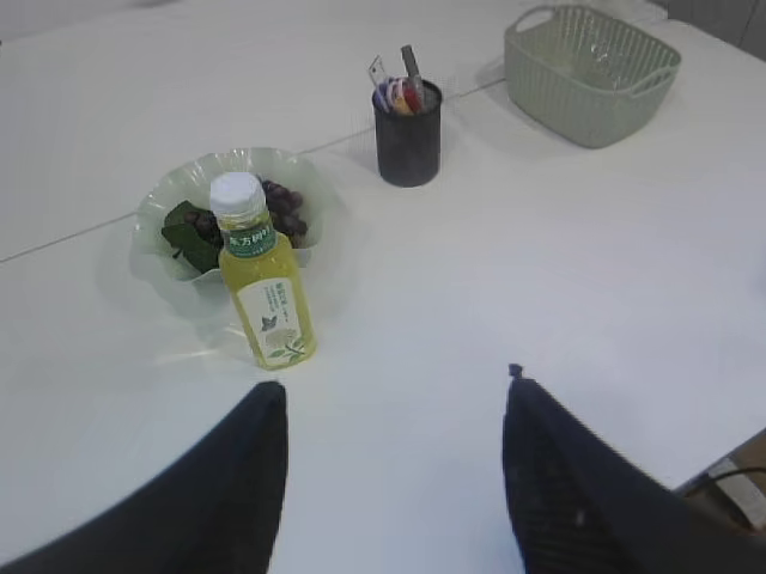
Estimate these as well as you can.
In this picture, the bottle at (259,266) is left of the gripper or right? -> left
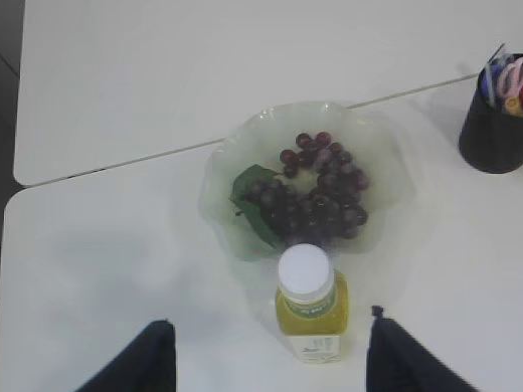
In this picture, the bottle at (313,311) is left of the gripper or right? -> right
